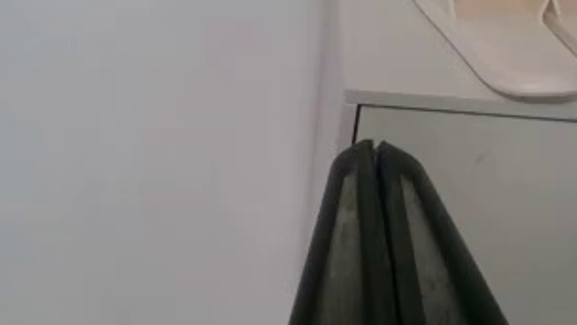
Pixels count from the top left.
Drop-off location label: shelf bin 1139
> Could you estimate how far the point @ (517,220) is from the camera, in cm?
about 34.5 centimeters
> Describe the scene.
A dark two-fingered gripper points up into the frame from the bottom, its fingers closed together. Behind it are a plain pale wall on the left and a whitish cabinet on the right. Part of a pale object with a rounded edge rests on top of the cabinet.
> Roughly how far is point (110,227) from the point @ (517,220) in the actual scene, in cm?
about 44.0 centimeters
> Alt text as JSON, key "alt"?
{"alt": "Closed dark gripper fingers in front of a pale wall and a whitish cabinet"}
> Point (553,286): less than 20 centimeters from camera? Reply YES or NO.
NO
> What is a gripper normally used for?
It is used for grasping and holding objects so they can be moved.
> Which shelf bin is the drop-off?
The drop-off is shelf bin 1139.
